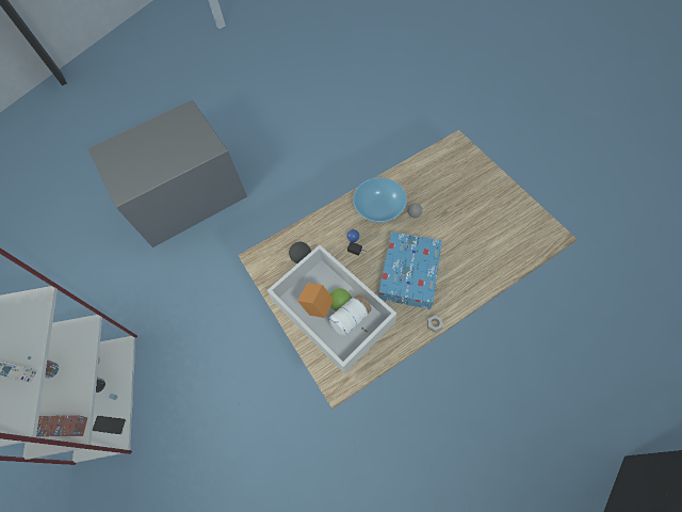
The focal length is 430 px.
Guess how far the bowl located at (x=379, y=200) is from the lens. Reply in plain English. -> About 1.40 m from the camera.
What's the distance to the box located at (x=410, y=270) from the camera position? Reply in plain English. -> About 1.22 m.
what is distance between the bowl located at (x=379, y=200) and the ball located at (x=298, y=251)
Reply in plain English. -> About 0.33 m.
